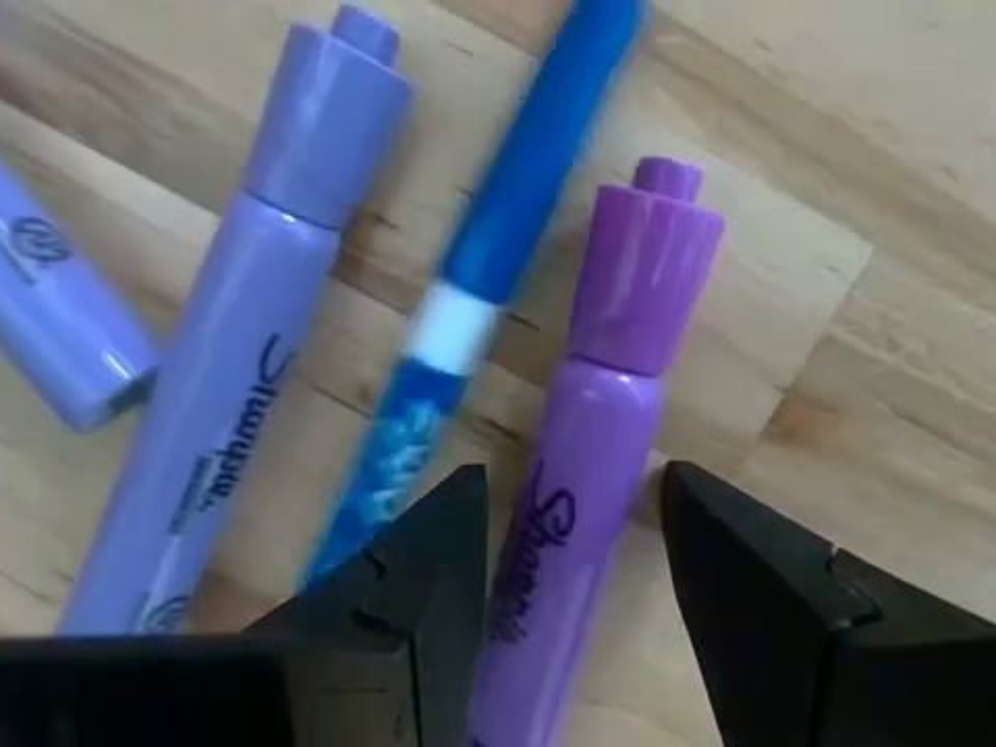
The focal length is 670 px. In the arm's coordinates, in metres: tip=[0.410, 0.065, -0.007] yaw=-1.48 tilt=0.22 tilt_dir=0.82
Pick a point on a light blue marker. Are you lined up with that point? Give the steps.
Light blue marker: at (503, 225)
Going straight down, the gripper lands at: (585, 485)
Offset right in the picture ≈ -0.011 m
Offset up in the picture ≈ 0.041 m
Picture right, in the arm's axes = (cos(yaw), sin(yaw)) = (cos(-1.48), sin(-1.48)) = (0.091, -0.996)
Picture up, in the arm's axes = (-sin(yaw), cos(yaw)) = (0.996, 0.091)
Move = offset right × picture right + offset up × picture up = -0.011 × (0.091, -0.996) + 0.041 × (0.996, 0.091) = (0.040, 0.015) m
New position = tip + move = (0.410, 0.065) + (0.040, 0.015) = (0.450, 0.080) m
Distance to move = √(0.040² + 0.015²) = 0.043 m
Lined up (within 0.02 m)? 0.043 ≥ 0.02, so no
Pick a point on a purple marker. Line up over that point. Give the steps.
Purple marker: at (656, 237)
Going straight down, the gripper lands at: (585, 485)
Offset right in the picture ≈ 0.010 m
Offset up in the picture ≈ 0.040 m
Picture right, in the arm's axes = (cos(yaw), sin(yaw)) = (cos(-1.48), sin(-1.48)) = (0.091, -0.996)
Picture up, in the arm's axes = (-sin(yaw), cos(yaw)) = (0.996, 0.091)
Move = offset right × picture right + offset up × picture up = 0.010 × (0.091, -0.996) + 0.040 × (0.996, 0.091) = (0.041, -0.006) m
New position = tip + move = (0.410, 0.065) + (0.041, -0.006) = (0.451, 0.059) m
Distance to move = √(0.041² + (-0.006)²) = 0.041 m
Lined up before the move (within 0.02 m)? 0.041 ≥ 0.02, so no
